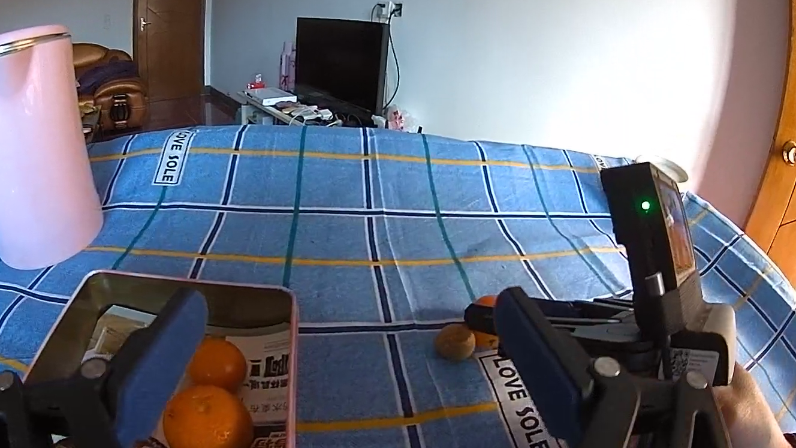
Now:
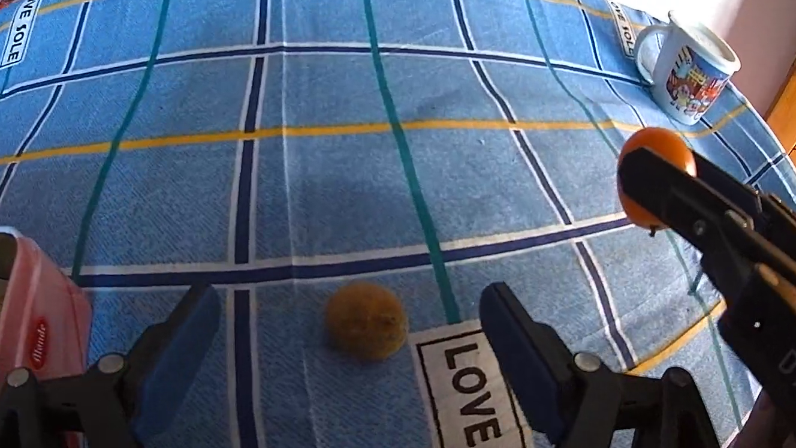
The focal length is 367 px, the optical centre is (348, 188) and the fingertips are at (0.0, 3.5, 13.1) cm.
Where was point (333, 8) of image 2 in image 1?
[411, 187]
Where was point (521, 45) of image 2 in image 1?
[529, 205]
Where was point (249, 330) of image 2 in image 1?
[397, 351]
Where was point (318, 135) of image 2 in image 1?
[415, 265]
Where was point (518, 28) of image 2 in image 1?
[527, 193]
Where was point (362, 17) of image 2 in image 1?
[429, 193]
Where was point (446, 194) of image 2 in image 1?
[486, 293]
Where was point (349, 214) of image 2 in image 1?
[439, 302]
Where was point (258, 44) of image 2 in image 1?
[367, 208]
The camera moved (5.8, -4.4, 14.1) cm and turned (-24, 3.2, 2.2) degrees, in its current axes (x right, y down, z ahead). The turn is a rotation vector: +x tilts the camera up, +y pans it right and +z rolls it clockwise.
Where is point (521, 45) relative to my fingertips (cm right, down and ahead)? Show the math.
In image 1: (529, 205)
Lens distortion: too large to triangulate
Estimated depth ≈ 26.8 cm
Right of the camera ≈ 14.5 cm
Down from the camera ≈ -12.0 cm
Offset = (right, down, depth) - fingertips = (14.5, -12.0, 26.8) - (0.0, 3.5, 13.1) = (14.5, -15.5, 13.7) cm
If I closed now, would that point be between the fingertips? no
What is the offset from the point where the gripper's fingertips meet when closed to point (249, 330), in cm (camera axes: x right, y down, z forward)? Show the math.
In image 1: (397, 351)
Lens distortion: too large to triangulate
Estimated depth ≈ 11.8 cm
Right of the camera ≈ -3.5 cm
Down from the camera ≈ 5.0 cm
Offset = (right, down, depth) - fingertips = (-3.5, 5.0, 11.8) - (0.0, 3.5, 13.1) = (-3.5, 1.5, -1.3) cm
If I closed now, would that point be between the fingertips? maybe
